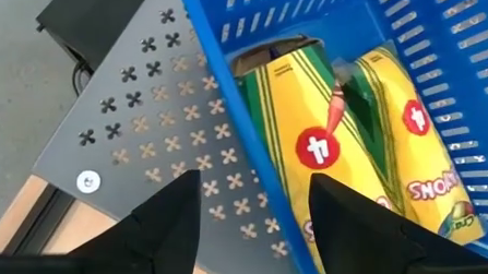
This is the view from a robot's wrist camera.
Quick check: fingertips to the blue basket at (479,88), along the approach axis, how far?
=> 11.4cm ahead.
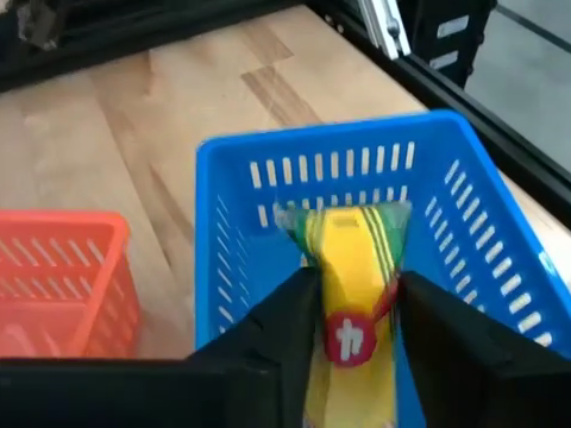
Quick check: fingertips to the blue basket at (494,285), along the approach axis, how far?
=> 2.9cm ahead.
